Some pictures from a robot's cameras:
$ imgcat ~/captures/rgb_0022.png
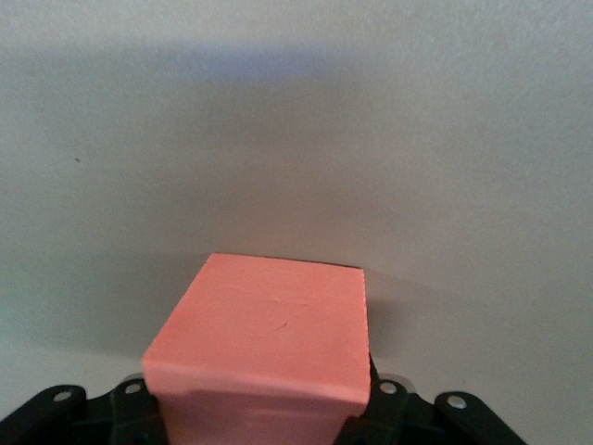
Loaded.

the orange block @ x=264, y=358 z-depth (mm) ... 97
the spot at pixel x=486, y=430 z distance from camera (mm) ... 93
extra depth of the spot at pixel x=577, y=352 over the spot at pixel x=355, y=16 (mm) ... 47
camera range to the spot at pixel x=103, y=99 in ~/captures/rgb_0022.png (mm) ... 122
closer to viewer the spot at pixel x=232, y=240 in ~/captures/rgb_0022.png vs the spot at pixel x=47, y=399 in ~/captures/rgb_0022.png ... spot at pixel x=47, y=399 in ~/captures/rgb_0022.png
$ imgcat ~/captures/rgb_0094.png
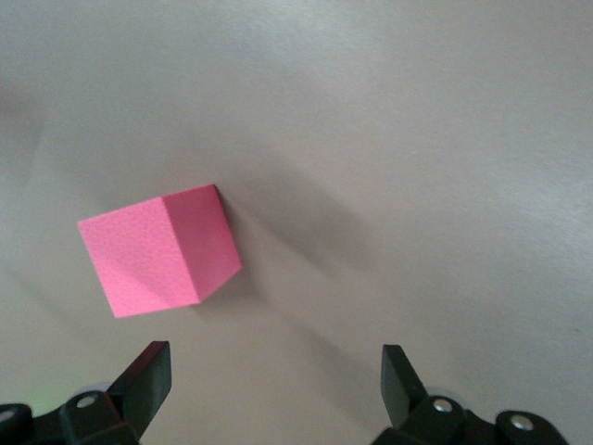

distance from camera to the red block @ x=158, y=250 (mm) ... 189
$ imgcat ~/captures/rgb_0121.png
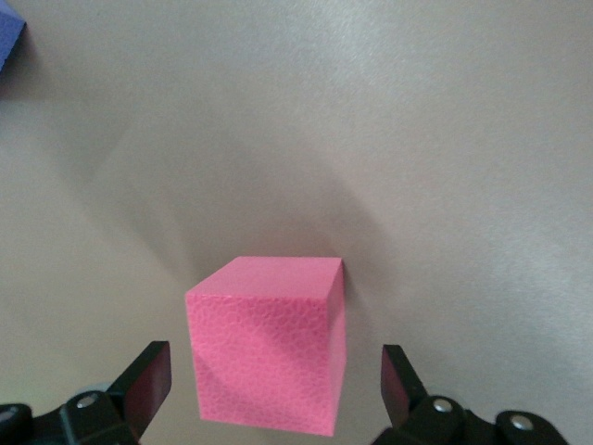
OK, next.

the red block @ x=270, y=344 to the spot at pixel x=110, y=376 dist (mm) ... 165
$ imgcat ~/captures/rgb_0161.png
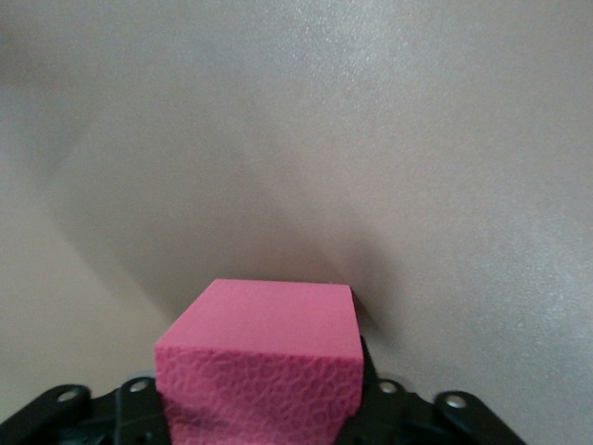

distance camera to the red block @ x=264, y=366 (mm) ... 103
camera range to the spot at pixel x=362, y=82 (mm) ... 138
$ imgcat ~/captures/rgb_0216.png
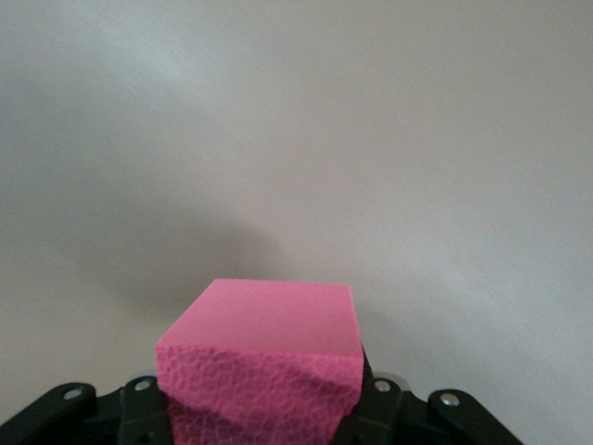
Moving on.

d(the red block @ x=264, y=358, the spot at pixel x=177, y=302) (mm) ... 147
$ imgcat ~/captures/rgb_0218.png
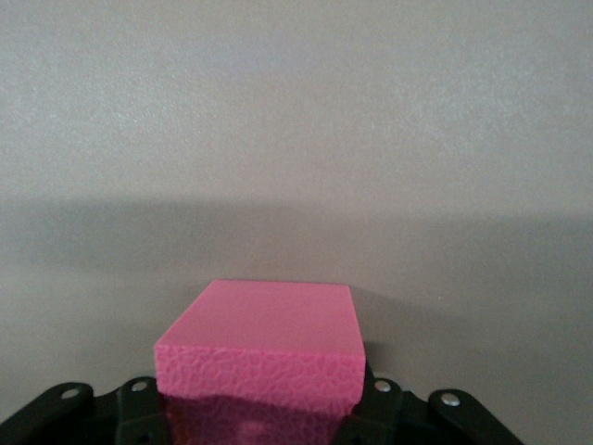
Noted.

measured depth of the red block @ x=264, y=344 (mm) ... 105
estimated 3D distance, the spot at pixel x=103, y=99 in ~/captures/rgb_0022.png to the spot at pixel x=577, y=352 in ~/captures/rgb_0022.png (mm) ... 209
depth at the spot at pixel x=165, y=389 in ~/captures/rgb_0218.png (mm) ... 106
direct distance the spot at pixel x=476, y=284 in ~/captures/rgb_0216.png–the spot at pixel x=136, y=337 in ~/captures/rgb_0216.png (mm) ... 225
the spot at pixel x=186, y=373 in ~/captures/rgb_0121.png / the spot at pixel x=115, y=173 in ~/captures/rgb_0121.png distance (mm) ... 132
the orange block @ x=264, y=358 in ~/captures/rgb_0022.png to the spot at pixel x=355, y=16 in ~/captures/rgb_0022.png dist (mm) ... 99
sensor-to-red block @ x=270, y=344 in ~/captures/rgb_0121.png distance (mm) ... 144
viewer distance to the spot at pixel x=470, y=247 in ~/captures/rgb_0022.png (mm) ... 132
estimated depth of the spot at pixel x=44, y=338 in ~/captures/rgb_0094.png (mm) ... 314
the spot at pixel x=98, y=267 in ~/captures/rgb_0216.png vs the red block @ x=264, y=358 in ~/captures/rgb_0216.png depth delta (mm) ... 125
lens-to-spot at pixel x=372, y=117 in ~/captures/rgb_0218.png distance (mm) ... 142
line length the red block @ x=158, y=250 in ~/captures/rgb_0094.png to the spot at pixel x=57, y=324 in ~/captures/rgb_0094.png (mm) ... 191
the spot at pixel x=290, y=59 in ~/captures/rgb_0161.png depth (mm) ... 143
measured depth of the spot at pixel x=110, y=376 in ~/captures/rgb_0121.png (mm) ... 245
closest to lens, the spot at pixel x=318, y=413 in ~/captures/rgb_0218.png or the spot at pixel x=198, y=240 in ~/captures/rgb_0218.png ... spot at pixel x=318, y=413 in ~/captures/rgb_0218.png
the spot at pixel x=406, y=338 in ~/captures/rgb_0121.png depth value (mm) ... 193
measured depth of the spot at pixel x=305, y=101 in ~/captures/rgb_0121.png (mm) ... 182
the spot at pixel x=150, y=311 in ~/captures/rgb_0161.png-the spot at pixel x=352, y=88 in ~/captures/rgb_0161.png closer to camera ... spot at pixel x=352, y=88 in ~/captures/rgb_0161.png
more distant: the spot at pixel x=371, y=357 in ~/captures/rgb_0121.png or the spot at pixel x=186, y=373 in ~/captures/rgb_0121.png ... spot at pixel x=186, y=373 in ~/captures/rgb_0121.png
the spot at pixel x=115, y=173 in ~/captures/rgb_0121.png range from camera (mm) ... 215
